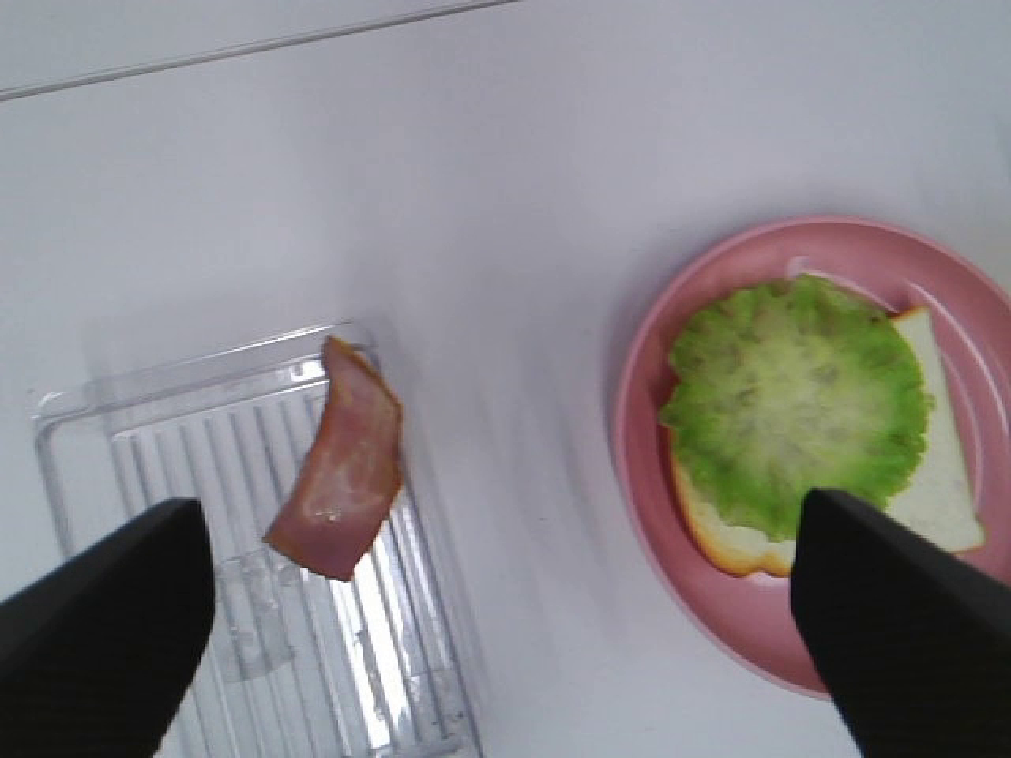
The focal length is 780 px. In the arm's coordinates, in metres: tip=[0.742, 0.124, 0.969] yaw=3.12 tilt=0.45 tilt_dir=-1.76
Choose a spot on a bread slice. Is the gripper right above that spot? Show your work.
Bread slice: pixel (935, 506)
Going straight down, the gripper lands at: (446, 453)
Gap right in the image ≈ 0.215 m
Gap up in the image ≈ -0.017 m
Image right, in the arm's axes = (cos(yaw), sin(yaw)) = (cos(3.12), sin(3.12)) = (-1.000, 0.022)
Image up, in the arm's axes = (-sin(yaw), cos(yaw)) = (-0.022, -1.000)
Move = gap right × image right + gap up × image up = 0.215 × (-1.000, 0.022) + (-0.017) × (-0.022, -1.000) = (-0.215, 0.022) m
Goal = tip + move = (0.742, 0.124) + (-0.215, 0.022) = (0.527, 0.146) m
Distance to move = √((-0.215)² + 0.022²) = 0.216 m
Lined up (within 0.02 m)? 0.216 ≥ 0.02, so no
